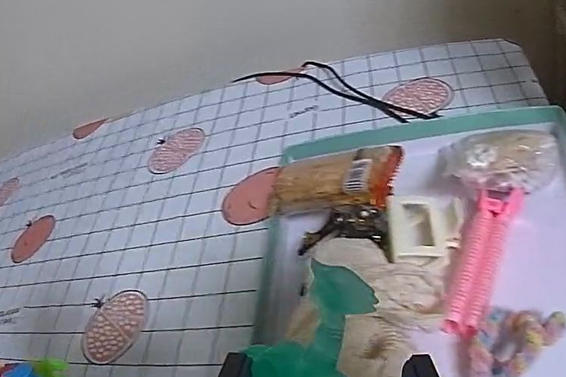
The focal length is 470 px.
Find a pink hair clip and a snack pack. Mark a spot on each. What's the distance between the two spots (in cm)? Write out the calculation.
Pink hair clip: pixel (482, 260), depth ~ 27.5 cm
Snack pack: pixel (336, 178), depth ~ 30.2 cm
Difference in the image plane ~ 10.3 cm
Depth difference = 30.2 - 27.5 = 2.7 cm
Total distance = sqrt(difference in the image plane**2 + depth difference**2) = sqrt(10.3**2 + 2.7**2) = 10.6 cm
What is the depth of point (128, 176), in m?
0.489
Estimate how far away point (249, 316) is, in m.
0.330
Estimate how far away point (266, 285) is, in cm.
34.1
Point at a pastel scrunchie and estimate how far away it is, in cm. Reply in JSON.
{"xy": [504, 347], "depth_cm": 23.3}
